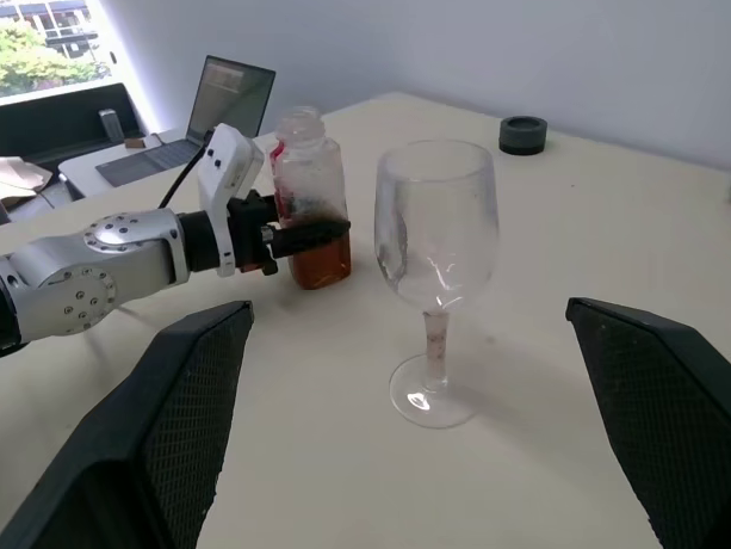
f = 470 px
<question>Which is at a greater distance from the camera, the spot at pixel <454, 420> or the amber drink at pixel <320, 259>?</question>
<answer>the amber drink at pixel <320, 259></answer>
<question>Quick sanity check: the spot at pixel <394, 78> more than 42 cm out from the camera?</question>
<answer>yep</answer>
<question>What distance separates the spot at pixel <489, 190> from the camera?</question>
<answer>about 22.4 cm</answer>
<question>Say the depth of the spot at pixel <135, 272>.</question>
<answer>about 32.8 cm</answer>
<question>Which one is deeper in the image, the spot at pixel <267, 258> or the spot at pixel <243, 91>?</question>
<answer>the spot at pixel <243, 91></answer>
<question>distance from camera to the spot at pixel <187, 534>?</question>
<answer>about 6.9 cm</answer>
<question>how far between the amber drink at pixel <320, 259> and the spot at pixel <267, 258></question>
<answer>about 5.0 cm</answer>
